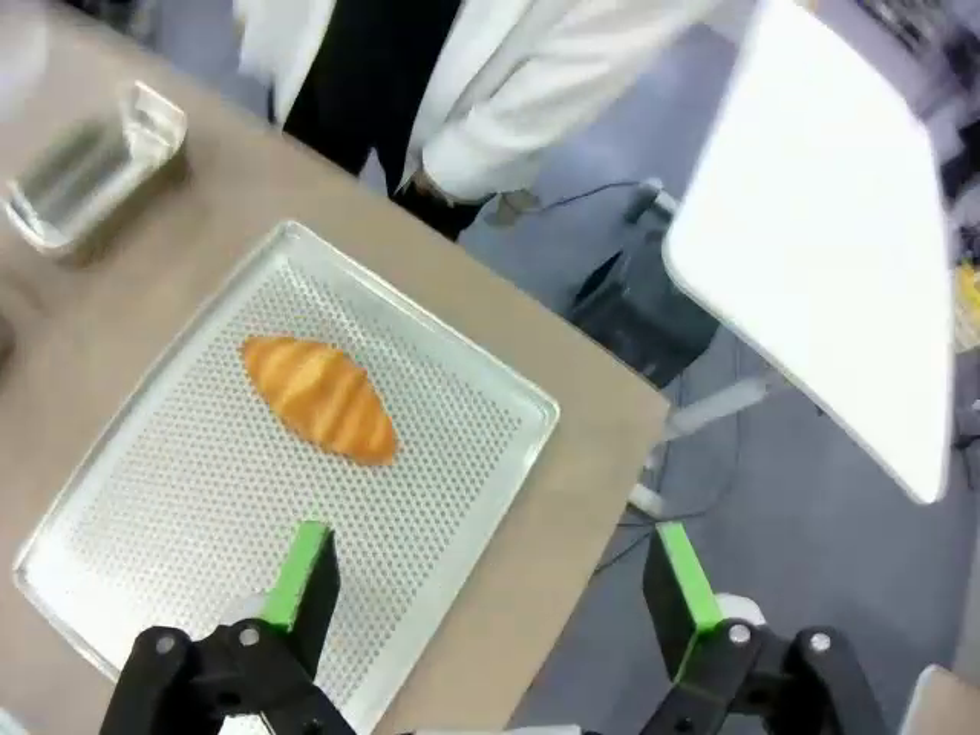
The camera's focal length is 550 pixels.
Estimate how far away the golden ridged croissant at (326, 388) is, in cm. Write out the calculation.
Real size ≈ 6.9 cm
Opposite edges: (293, 431), (349, 360)
Size in the image = √((349 − 293)² + (431 − 360)²) = 90 px
Distance from the camera = focal length × real size ÷ size in the image = 550 × 6.9 ÷ 90 = 42.2 cm
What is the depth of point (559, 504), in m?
0.472
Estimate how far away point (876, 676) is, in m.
1.536
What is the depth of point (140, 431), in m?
0.384
